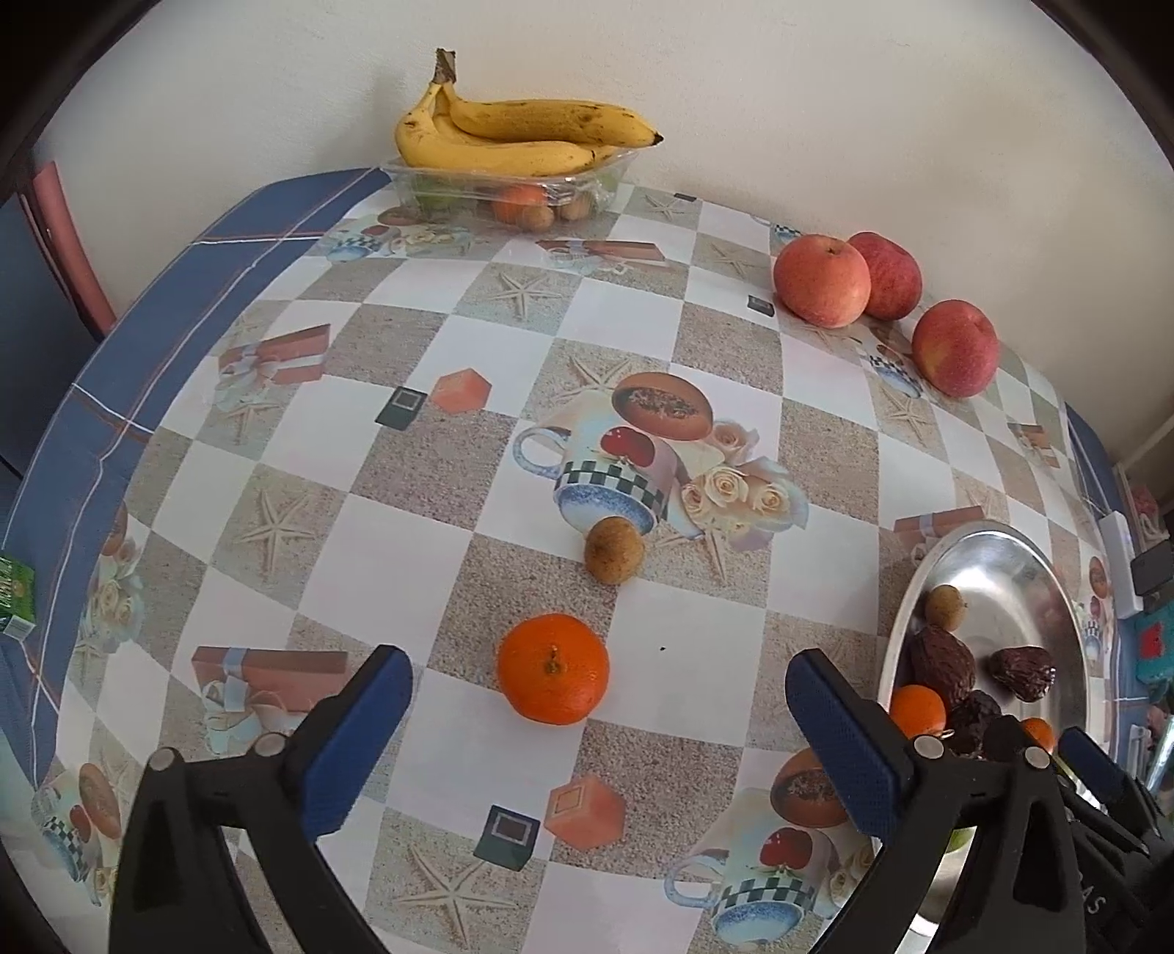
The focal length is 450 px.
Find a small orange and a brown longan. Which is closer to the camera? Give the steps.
Small orange: at (553, 668), depth ≈ 14.0 cm
Brown longan: at (613, 550), depth ≈ 17.2 cm
Compare the depths: 14.0 < 17.2
Closer to the camera: small orange
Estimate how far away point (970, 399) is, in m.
0.280
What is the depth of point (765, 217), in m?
0.348
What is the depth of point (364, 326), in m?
0.234
